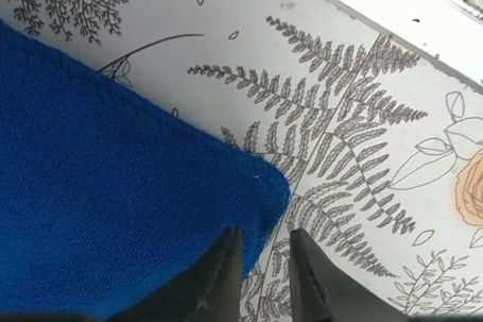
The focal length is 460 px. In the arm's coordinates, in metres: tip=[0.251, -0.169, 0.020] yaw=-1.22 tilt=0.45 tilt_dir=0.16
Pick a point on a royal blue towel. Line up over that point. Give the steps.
Royal blue towel: at (20, 193)
Where the gripper would land: (262, 216)
Offset right in the image ≈ -0.078 m
Offset up in the image ≈ 0.015 m
Image right, in the arm's axes = (cos(yaw), sin(yaw)) = (cos(-1.22), sin(-1.22)) = (0.344, -0.939)
Image up, in the arm's axes = (-sin(yaw), cos(yaw)) = (0.939, 0.344)
Move = offset right · image right + offset up · image up = -0.078 · (0.344, -0.939) + 0.015 · (0.939, 0.344) = (-0.013, 0.078) m
Target = tip + move = (0.251, -0.169) + (-0.013, 0.078) = (0.238, -0.091) m
Length of the move = √((-0.013)² + 0.078²) = 0.079 m
Lined up before the move (within 0.02 m)? 0.079 ≥ 0.02, so no
